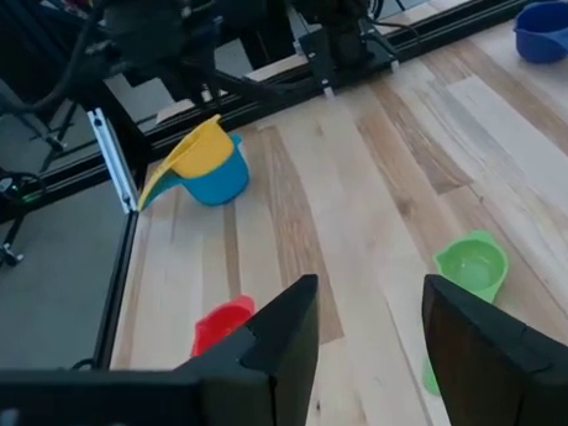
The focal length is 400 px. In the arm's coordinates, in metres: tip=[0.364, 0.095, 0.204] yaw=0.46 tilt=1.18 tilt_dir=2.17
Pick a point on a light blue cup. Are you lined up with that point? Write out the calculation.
Light blue cup: pixel (221, 185)
Going straight down, the gripper lands: below the image
Gap right in the image ≈ -0.212 m
Gap up in the image ≈ 0.316 m
Image right, in the arm's axes = (cos(yaw), sin(yaw)) = (cos(0.46), sin(0.46)) = (0.896, 0.444)
Image up, in the arm's axes = (-sin(yaw), cos(yaw)) = (-0.444, 0.896)
Move = gap right × image right + gap up × image up = -0.212 × (0.896, 0.444) + 0.316 × (-0.444, 0.896) = (-0.330, 0.189) m
Goal = tip + move = (0.364, 0.095) + (-0.330, 0.189) = (0.034, 0.284) m
Distance to move = √((-0.330)² + 0.189²) = 0.380 m
Lined up (within 0.02 m)? 0.380 ≥ 0.02, so no
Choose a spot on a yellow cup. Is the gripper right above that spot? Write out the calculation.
Yellow cup: pixel (193, 157)
Going straight down, the gripper lands: below the image
Gap right in the image ≈ -0.225 m
Gap up in the image ≈ 0.321 m
Image right, in the arm's axes = (cos(yaw), sin(yaw)) = (cos(0.46), sin(0.46)) = (0.896, 0.444)
Image up, in the arm's axes = (-sin(yaw), cos(yaw)) = (-0.444, 0.896)
Move = gap right × image right + gap up × image up = -0.225 × (0.896, 0.444) + 0.321 × (-0.444, 0.896) = (-0.344, 0.188) m
Goal = tip + move = (0.364, 0.095) + (-0.344, 0.188) = (0.020, 0.283) m
Distance to move = √((-0.344)² + 0.188²) = 0.392 m
Lined up (within 0.02 m)? 0.392 ≥ 0.02, so no
